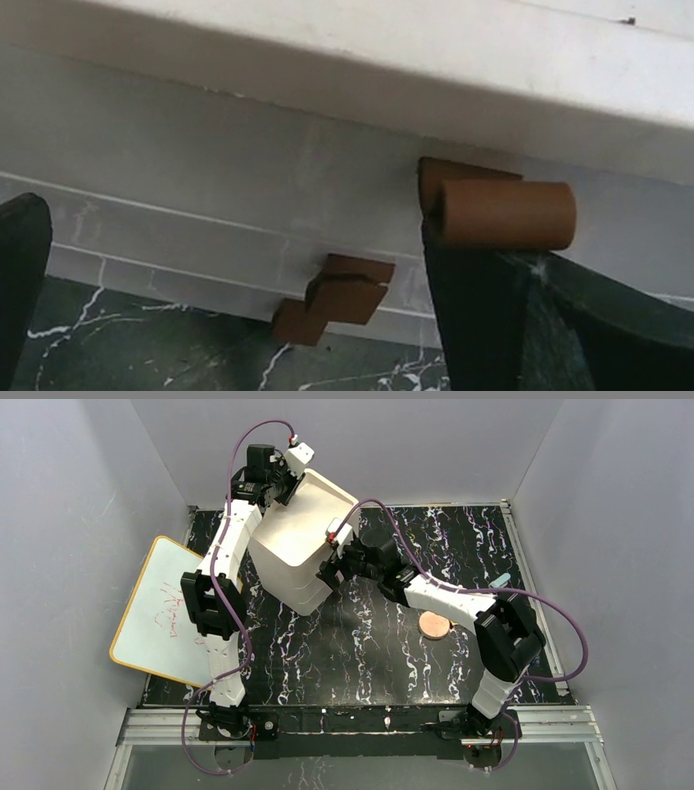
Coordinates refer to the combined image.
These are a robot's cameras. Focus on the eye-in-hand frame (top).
Operator: Lateral shift needed to align the end effector with the brown handles at 499,211?
Robot: About 0.044 m right, I think.
